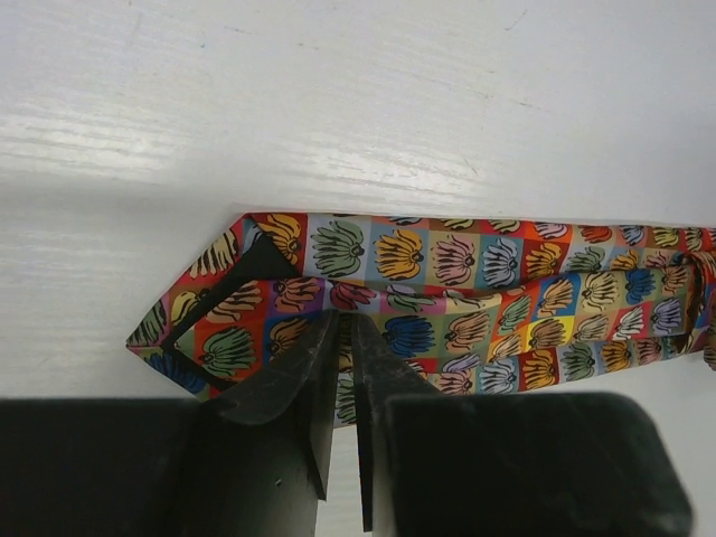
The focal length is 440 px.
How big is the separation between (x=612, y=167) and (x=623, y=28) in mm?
55

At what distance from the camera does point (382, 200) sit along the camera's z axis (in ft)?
0.494

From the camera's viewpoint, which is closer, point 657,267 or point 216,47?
point 216,47

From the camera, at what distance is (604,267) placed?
0.617 feet

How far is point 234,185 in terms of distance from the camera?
0.435 ft

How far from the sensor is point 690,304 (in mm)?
212

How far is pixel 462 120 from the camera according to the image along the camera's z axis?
156 mm

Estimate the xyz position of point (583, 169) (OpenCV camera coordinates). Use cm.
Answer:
(9.2, -4.4, 18.0)

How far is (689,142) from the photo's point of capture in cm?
20.0

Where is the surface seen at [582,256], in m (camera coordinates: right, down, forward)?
(0.092, -0.008, 0.182)

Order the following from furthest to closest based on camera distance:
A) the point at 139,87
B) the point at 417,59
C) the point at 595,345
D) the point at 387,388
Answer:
the point at 595,345 → the point at 417,59 → the point at 139,87 → the point at 387,388

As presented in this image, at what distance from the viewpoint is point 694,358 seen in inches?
8.99

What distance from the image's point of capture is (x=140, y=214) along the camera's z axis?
0.125 metres

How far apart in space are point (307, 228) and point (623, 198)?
14.4cm

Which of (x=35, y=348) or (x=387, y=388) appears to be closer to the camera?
(x=387, y=388)

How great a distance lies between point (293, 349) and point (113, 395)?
0.063 m

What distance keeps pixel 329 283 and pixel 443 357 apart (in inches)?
2.10
